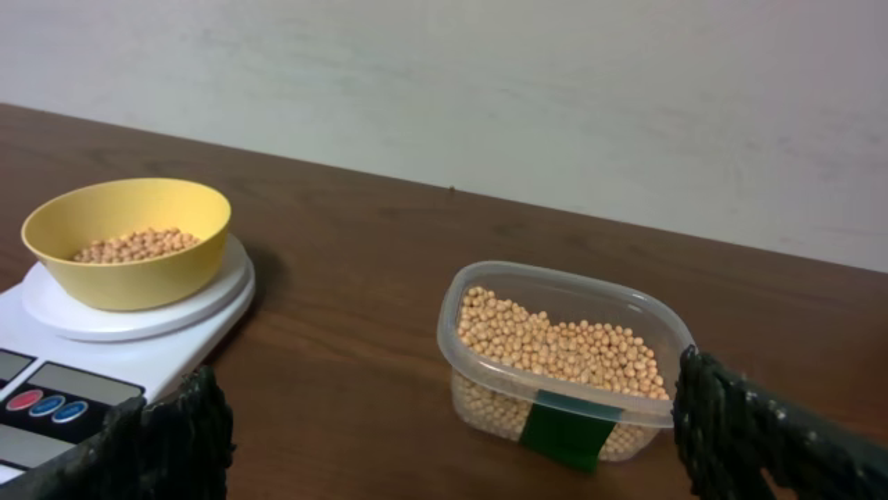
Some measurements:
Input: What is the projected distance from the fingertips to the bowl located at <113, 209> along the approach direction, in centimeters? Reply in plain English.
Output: Moving straight along its axis, the tool tip reaches the level of the bowl located at <113, 209> after 24.4 centimeters.
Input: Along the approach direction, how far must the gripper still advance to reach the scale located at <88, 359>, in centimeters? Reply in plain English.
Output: The forward offset of the scale located at <88, 359> from the gripper's fingertips along the gripper's axis is 14.6 centimeters.
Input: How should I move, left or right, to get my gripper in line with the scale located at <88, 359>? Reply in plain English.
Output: To bring the tool in line with the scale located at <88, 359>, nudge it left.
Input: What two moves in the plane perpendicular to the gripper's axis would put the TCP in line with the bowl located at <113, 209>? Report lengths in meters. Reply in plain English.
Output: The alignment correction needed for the bowl located at <113, 209> in the gripper's frame is 0.247 meters to the left and 0.042 meters down.
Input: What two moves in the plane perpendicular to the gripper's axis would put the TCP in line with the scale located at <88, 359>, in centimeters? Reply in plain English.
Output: Aligning the claw with the scale located at <88, 359> in the gripper's frame takes 21.5 centimeters to the left and 10.3 centimeters down.
